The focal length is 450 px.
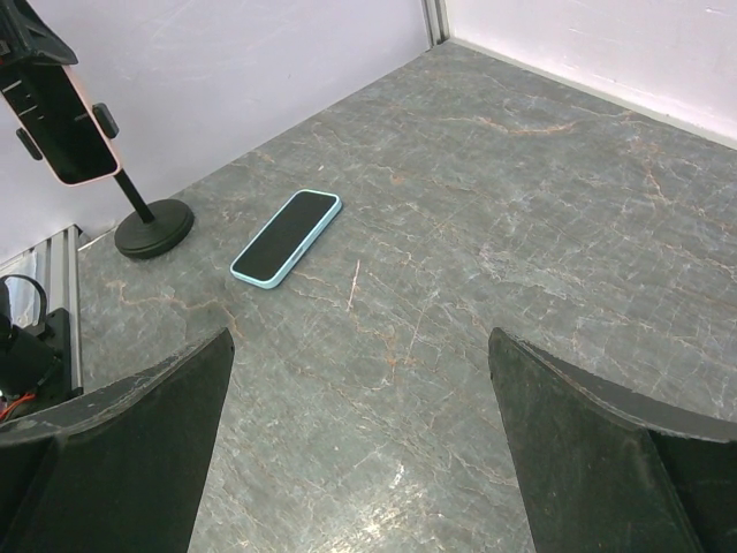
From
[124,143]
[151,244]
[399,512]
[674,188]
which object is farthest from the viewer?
[124,143]

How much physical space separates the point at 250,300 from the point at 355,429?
206mm

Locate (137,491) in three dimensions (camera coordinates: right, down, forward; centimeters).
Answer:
(-4.5, 4.2, 8.8)

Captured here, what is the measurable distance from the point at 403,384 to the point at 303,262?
0.664 ft

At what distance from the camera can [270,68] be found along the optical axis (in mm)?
744

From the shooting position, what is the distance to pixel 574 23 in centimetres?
57.4

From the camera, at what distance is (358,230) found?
1.735ft

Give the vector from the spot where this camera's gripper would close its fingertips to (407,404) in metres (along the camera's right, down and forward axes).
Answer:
(0.036, 0.085, 0.225)

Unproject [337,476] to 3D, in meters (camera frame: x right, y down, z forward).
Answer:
(-0.022, 0.156, 0.353)

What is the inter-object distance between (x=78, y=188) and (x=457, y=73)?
62.6 centimetres

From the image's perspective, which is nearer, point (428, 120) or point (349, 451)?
point (349, 451)

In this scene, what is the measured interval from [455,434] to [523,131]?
0.391m

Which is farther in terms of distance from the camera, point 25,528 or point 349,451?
point 349,451

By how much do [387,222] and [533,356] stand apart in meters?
0.418

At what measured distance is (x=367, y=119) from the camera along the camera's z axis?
685mm

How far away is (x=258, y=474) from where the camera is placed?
0.373m

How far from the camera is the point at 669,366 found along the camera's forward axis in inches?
13.13

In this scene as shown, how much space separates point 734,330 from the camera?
1.106 feet

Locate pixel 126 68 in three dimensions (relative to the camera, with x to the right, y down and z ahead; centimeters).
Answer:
(-35.0, -30.4, 65.0)

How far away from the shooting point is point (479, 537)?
299 mm

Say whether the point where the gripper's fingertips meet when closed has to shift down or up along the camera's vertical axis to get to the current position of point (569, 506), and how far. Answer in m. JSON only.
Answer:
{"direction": "down", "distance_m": 0.027}

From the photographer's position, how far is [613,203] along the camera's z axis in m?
0.446

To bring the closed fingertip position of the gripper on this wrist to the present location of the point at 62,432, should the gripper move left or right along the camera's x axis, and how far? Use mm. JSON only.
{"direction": "left", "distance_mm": 46}

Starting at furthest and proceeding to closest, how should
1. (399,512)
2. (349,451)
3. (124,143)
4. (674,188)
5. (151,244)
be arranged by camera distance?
(124,143) → (151,244) → (674,188) → (349,451) → (399,512)

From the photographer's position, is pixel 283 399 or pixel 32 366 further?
pixel 32 366

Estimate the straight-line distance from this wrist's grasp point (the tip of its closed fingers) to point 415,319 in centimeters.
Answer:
28.2

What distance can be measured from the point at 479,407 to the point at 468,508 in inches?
2.97
